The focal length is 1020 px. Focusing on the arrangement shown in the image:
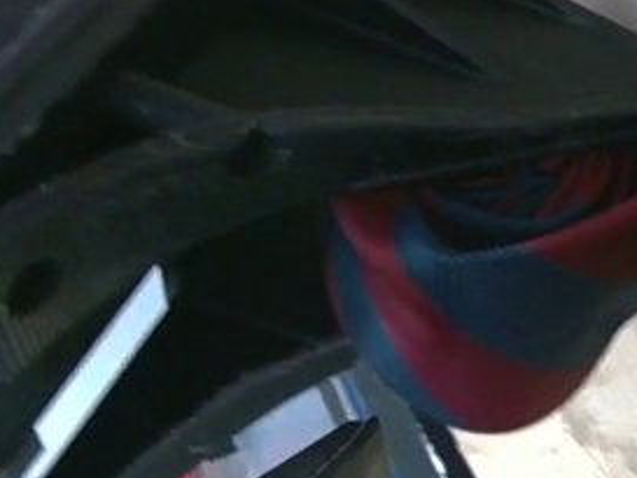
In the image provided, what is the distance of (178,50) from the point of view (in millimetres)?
158

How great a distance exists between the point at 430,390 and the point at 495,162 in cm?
3.9

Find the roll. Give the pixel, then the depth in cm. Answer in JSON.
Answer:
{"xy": [507, 283], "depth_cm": 15.5}

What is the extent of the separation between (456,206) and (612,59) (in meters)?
0.04

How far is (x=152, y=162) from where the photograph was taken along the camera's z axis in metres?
0.14

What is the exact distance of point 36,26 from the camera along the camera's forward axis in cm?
14.9

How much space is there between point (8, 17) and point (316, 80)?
1.74 inches

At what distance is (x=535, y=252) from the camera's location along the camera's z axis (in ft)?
0.50

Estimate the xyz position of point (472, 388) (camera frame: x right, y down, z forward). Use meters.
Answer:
(0.025, 0.024, 0.166)

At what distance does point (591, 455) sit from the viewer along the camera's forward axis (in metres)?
0.27

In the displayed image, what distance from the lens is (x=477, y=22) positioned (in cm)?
17.3

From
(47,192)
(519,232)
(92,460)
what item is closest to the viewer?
(47,192)

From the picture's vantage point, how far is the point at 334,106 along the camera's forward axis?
0.16 m

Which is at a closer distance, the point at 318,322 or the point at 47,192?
the point at 47,192

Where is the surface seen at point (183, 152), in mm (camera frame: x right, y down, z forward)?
(-16, -11, 138)

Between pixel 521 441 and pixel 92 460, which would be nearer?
pixel 92 460

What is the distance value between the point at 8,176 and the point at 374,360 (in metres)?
0.07

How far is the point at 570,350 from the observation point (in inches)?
6.55
